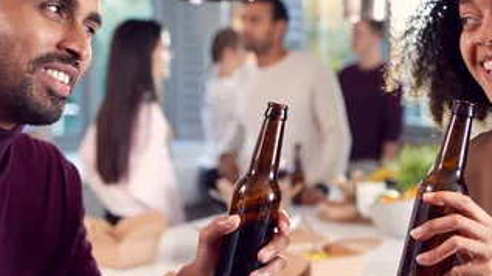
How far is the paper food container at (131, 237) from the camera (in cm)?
229.3
